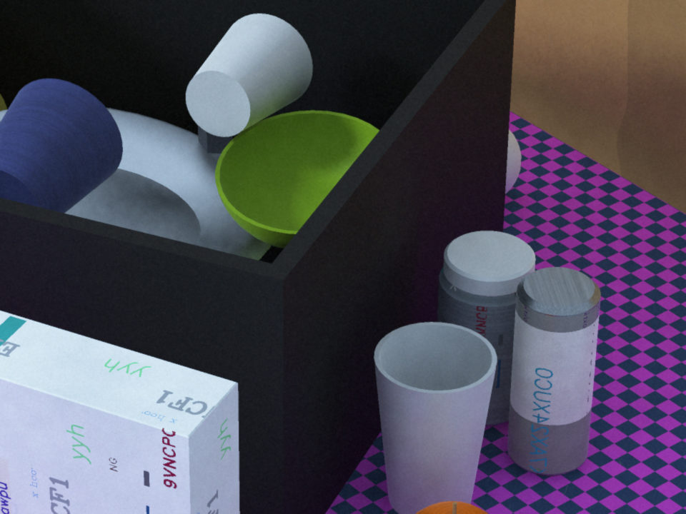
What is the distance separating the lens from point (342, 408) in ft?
5.332

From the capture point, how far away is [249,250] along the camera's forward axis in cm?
173.0

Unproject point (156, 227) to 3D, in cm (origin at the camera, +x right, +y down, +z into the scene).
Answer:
(-12.8, -2.0, 175.7)

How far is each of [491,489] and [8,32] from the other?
0.561 m

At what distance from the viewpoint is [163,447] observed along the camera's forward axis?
1378 millimetres

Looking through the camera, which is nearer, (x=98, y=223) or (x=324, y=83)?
(x=98, y=223)

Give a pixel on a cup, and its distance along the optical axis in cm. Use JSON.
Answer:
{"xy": [56, 145], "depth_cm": 166.1}

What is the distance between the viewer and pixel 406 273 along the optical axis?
1.687m

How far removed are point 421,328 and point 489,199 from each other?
235 mm

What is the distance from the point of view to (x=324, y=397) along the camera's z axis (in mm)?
1585

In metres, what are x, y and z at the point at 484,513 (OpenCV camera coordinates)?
(0.085, 0.155, 1.550)

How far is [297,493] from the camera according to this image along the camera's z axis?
157.9cm

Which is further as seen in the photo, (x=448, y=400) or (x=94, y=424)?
(x=448, y=400)

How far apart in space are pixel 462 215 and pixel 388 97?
0.403 ft

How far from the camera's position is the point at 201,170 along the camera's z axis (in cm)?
181.6

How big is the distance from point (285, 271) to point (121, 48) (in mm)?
496

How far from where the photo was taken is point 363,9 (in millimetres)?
1822

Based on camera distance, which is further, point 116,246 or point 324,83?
point 324,83
